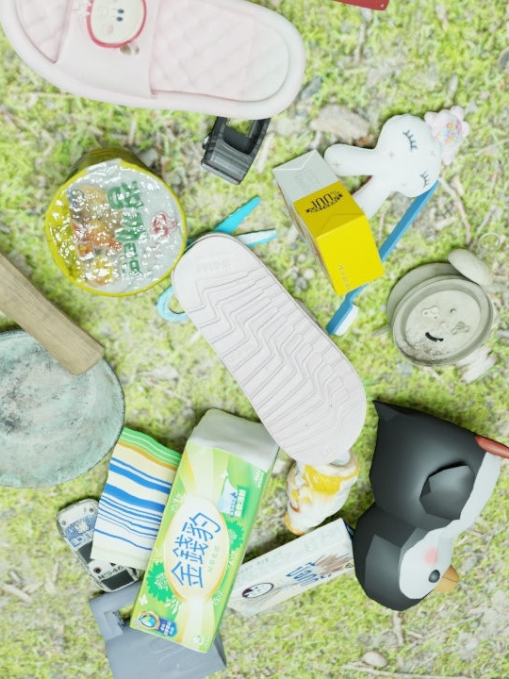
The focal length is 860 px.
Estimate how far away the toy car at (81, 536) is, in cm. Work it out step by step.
Opposite edges: (71, 503), (120, 588)
True size ≈ 9.5 cm
Apparent size = √((120 - 71)² + (588 - 503)²) = 98 px
Distance from the camera = focal length × true size / apparent size = 860 × 9.5 / 98 = 83.4 cm
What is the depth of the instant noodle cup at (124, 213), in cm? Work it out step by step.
Opposite edges: (116, 147), (116, 295)
True size ≈ 11.1 cm
Apparent size = 295 - 147 = 148 px
Distance from the camera = focal length × true size / apparent size = 860 × 11.1 / 148 = 64.5 cm
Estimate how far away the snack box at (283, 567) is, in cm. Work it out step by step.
Opposite edges: (228, 600), (351, 540)
True size ≈ 14.0 cm
Apparent size = √((351 - 228)² + (600 - 540)²) = 137 px
Distance from the camera = focal length × true size / apparent size = 860 × 14.0 / 137 = 87.9 cm
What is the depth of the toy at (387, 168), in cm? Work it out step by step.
Opposite edges: (333, 172), (463, 111)
True size ≈ 12.0 cm
Apparent size = √((463 - 333)² + (172 - 111)²) = 144 px
Distance from the camera = focal length × true size / apparent size = 860 × 12.0 / 144 = 71.7 cm
